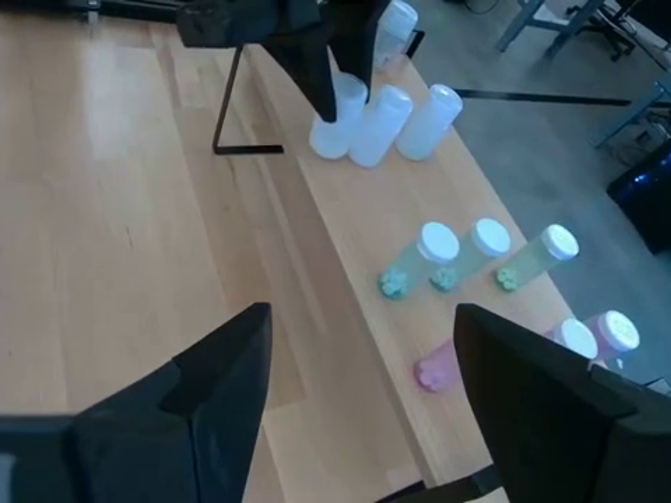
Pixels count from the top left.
Input: Find the depth of the spot at pixel (288, 453). [millimeters] Roughly is fine.
Output: 378 millimeters
Input: Is the spot at pixel (235, 45) more than 140 millimeters from where the picture was taken? Answer yes or no.
Output: yes
Input: Depth reading at the spot at pixel (351, 341) in millimeters? Roughly is fine.
Output: 461 millimeters
Input: Judging by depth only, is the spot at pixel (77, 97) nearer to the viewer than the spot at pixel (470, 218)? Answer yes or no.
Output: no
Input: What's the range from the camera to the spot at pixel (372, 137) in millimeters? Roughly is fine.
Output: 360 millimeters
Input: What distance separates the spot at pixel (148, 282) from the camera in millimeters? Roughly is fine.
Output: 408 millimeters
Input: Estimate, in the real 3D scene, the distance from the spot at pixel (148, 282) to the spot at pixel (235, 45). [millimeters] Roughly is fine.
Output: 254 millimeters
